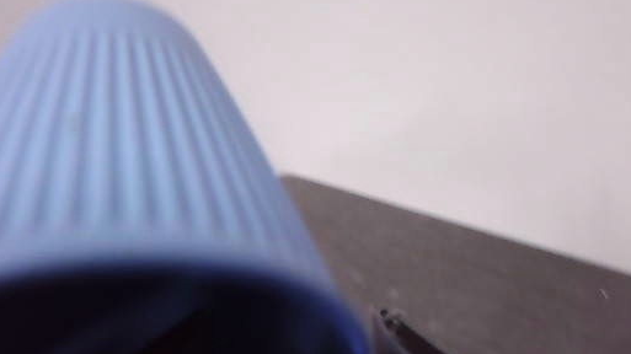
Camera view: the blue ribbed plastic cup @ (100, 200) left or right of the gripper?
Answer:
To bring the tool in line with the blue ribbed plastic cup @ (100, 200), nudge it left.
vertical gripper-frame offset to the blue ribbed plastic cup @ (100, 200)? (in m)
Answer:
The TCP, moving up or down in the tool frame to center on the blue ribbed plastic cup @ (100, 200), needs to go 0.04 m up.
